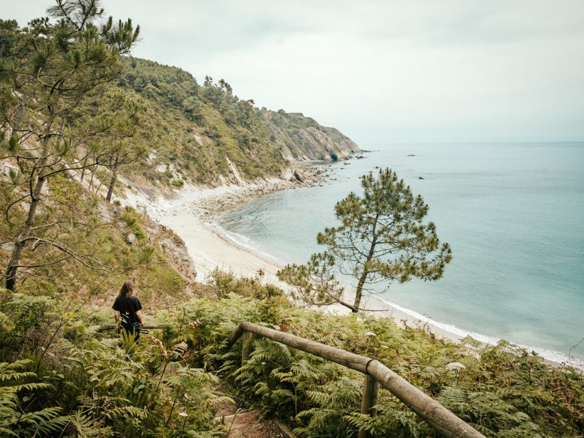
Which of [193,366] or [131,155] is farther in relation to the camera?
[131,155]

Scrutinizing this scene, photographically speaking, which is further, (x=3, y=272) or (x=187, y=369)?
(x=3, y=272)

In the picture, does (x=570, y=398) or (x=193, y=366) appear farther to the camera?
(x=193, y=366)

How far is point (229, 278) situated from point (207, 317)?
10.1 m

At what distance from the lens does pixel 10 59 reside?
226 inches

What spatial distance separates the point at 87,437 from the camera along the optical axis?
231 cm

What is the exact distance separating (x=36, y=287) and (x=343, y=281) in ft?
77.7

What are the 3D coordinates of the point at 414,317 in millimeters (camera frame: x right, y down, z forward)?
(8921, 7243, 23992)

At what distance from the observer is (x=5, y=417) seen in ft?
7.24

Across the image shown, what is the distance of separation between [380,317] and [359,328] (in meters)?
1.03

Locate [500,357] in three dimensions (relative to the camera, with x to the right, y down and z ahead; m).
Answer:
(2.99, 2.00, 4.79)

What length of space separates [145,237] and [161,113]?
59.4 metres

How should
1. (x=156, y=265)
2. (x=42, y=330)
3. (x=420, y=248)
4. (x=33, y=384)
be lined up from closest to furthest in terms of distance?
1. (x=33, y=384)
2. (x=42, y=330)
3. (x=420, y=248)
4. (x=156, y=265)

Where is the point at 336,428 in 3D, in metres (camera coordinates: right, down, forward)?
(0.40, 1.91, 2.97)

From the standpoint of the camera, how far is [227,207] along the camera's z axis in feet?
178

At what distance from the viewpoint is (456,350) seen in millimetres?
5621

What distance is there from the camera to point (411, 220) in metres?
15.4

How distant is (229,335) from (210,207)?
48370mm

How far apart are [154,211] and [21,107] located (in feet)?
124

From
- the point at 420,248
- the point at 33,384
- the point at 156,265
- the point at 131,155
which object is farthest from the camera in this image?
the point at 156,265

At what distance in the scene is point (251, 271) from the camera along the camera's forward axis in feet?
91.3

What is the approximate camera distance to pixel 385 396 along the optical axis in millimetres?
3167

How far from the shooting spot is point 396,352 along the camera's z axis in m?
4.81
